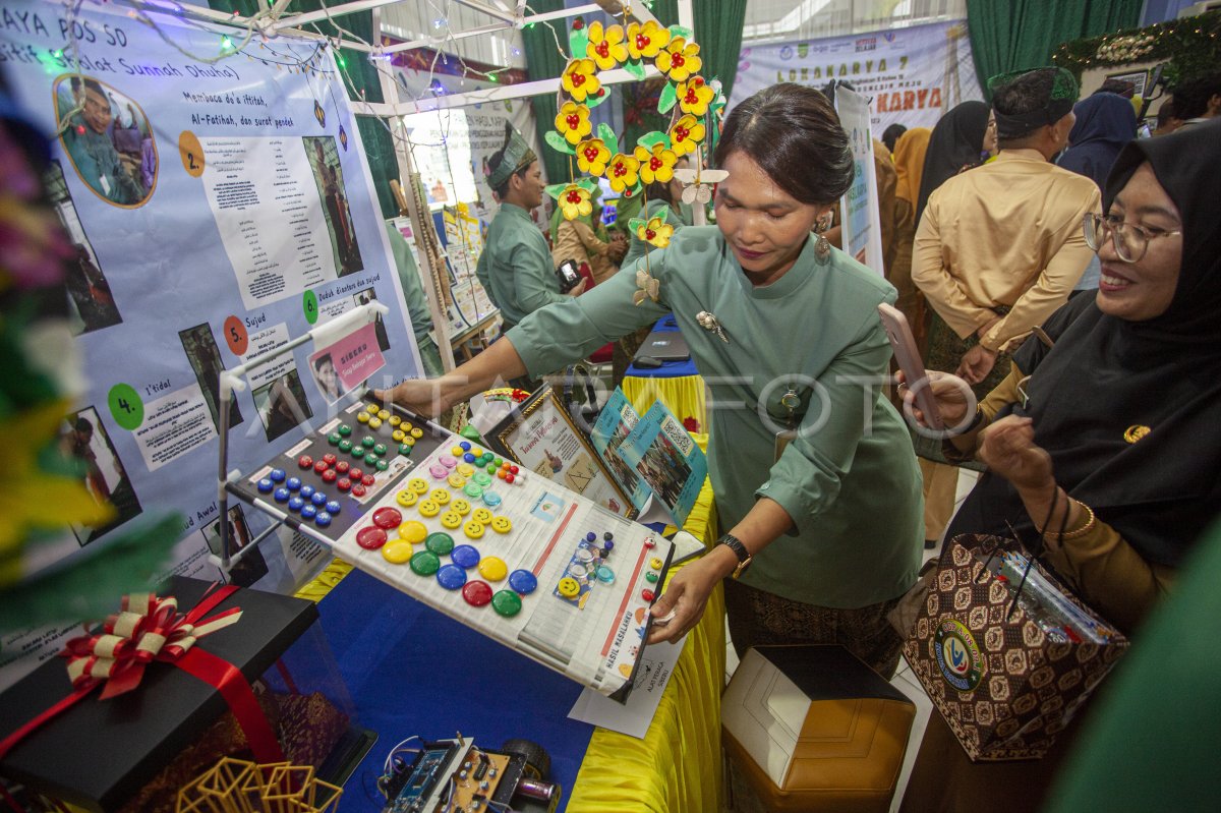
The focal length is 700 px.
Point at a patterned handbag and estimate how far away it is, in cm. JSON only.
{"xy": [1006, 648], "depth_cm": 77.6}
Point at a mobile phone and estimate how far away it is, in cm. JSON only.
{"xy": [910, 362], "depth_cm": 86.2}
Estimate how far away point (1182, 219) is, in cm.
76.3
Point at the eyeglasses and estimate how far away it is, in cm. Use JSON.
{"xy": [1119, 236], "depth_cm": 82.8}
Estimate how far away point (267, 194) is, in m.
0.979
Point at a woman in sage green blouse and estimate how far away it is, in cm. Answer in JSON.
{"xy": [756, 378], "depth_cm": 99.4}
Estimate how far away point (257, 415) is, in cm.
93.4
